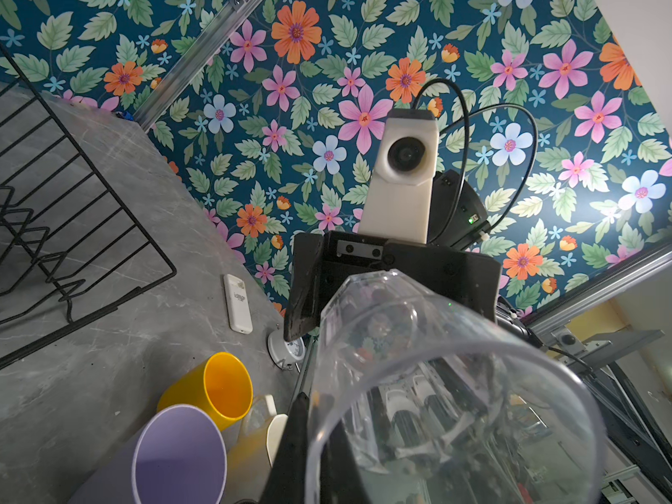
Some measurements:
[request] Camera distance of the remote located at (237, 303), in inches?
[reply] 23.3 in
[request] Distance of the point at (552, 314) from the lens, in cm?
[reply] 74.1 cm
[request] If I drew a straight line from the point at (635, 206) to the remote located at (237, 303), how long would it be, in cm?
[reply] 92.2 cm
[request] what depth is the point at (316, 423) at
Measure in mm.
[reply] 73 mm
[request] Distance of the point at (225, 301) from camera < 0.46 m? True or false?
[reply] False
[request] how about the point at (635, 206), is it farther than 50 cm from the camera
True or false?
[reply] True
